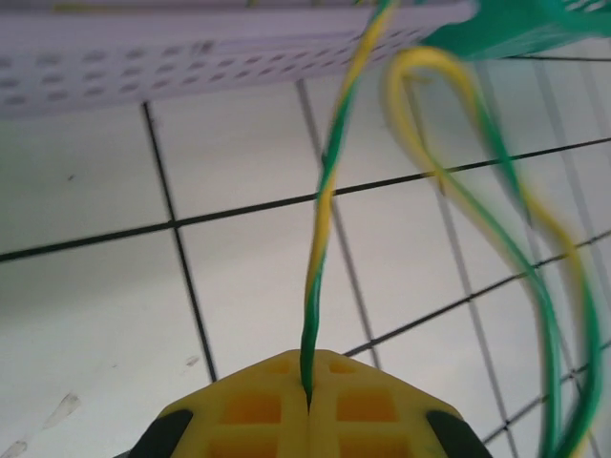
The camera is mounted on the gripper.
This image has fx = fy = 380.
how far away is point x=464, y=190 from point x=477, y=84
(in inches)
4.3 inches
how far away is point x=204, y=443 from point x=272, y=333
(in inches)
6.2 inches
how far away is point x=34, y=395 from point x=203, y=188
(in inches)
4.8 inches
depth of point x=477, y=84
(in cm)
34.0 centimeters
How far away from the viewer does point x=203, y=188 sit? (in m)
0.208 meters
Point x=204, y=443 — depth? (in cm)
5.7 centimeters
